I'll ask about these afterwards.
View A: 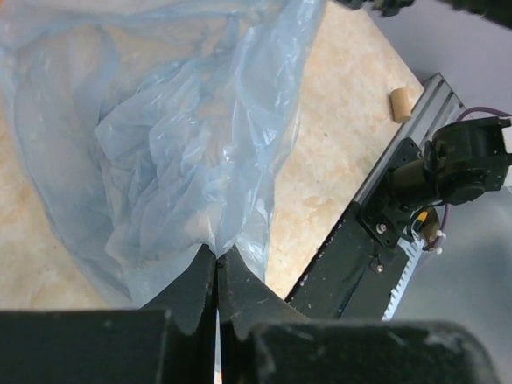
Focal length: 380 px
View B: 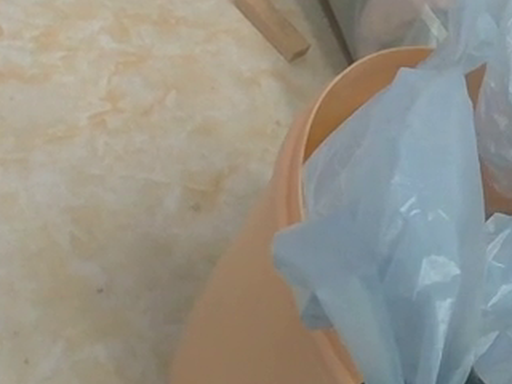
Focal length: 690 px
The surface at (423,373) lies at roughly 94 mm from the camera.
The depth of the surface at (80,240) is 506 mm.
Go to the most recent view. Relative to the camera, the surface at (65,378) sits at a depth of 450 mm.
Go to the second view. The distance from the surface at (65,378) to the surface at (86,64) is 253 mm.
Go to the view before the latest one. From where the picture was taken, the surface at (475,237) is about 648 mm away.
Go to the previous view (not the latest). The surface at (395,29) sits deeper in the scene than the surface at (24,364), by 707 mm.
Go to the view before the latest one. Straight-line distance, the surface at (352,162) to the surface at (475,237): 272 mm.
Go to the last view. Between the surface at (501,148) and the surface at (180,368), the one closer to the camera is the surface at (501,148).
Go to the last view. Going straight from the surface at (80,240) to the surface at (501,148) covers 315 mm.
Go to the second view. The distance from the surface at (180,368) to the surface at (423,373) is 358 mm.
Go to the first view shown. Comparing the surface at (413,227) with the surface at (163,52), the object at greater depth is the surface at (413,227).
